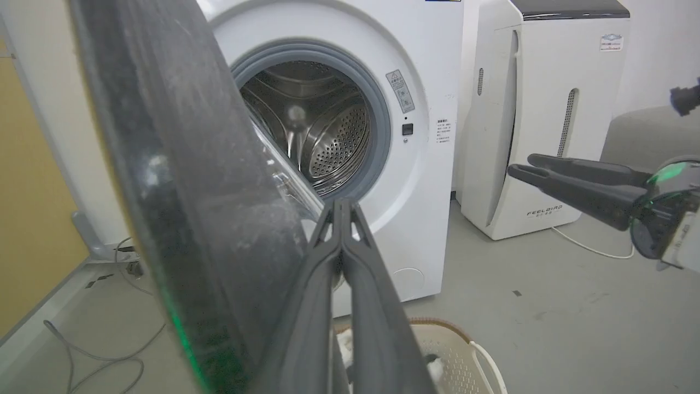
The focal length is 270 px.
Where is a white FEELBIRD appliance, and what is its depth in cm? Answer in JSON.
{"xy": [536, 109], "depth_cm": 71.8}
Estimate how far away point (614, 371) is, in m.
0.512
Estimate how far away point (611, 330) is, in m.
0.594
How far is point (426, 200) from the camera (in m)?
0.587
